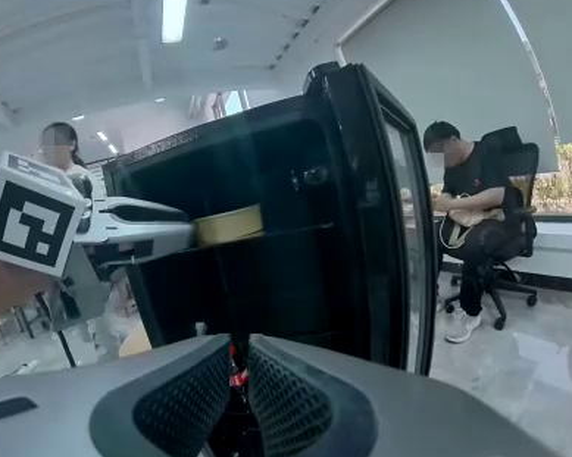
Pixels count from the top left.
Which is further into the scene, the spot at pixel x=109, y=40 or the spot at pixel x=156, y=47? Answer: the spot at pixel x=156, y=47
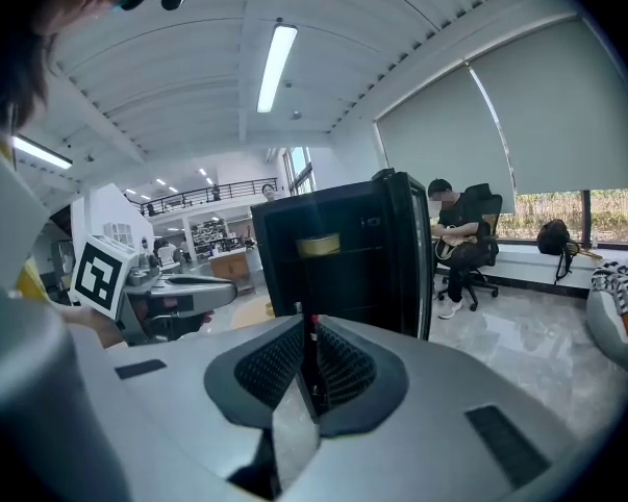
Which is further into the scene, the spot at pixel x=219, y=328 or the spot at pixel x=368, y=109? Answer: the spot at pixel x=368, y=109
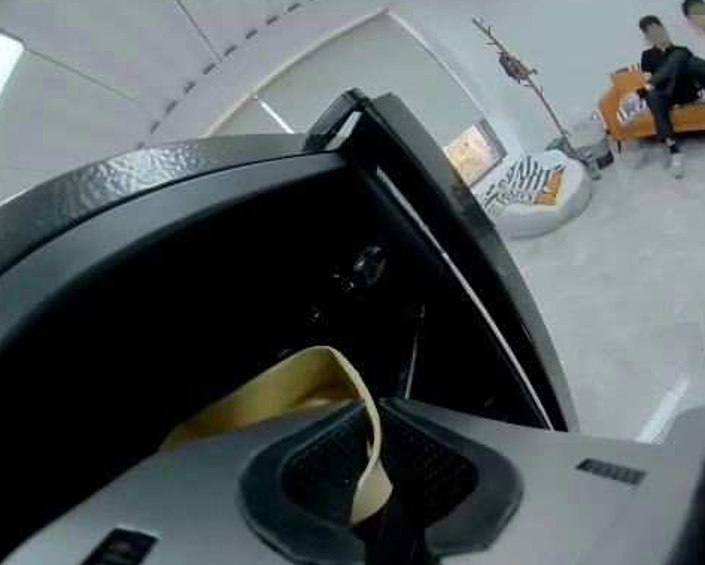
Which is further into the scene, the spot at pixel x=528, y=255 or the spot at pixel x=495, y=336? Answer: the spot at pixel x=528, y=255
